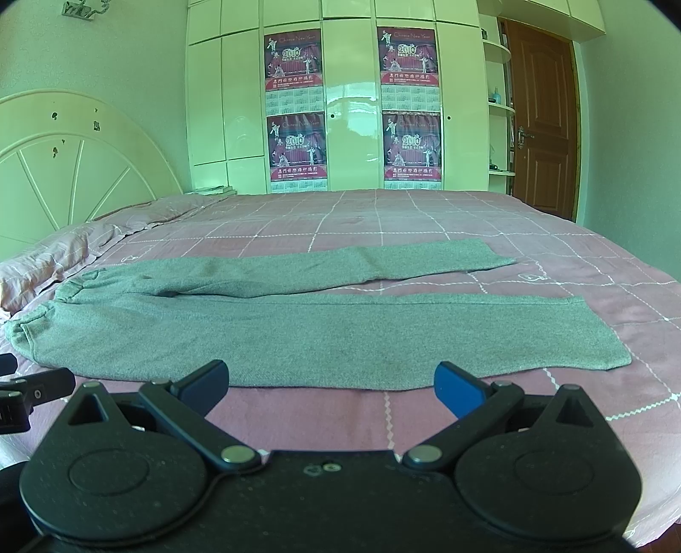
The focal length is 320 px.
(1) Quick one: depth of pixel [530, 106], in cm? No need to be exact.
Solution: about 189 cm
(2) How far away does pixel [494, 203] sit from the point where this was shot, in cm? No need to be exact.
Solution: about 109 cm
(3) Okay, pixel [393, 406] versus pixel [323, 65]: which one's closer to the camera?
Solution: pixel [393, 406]
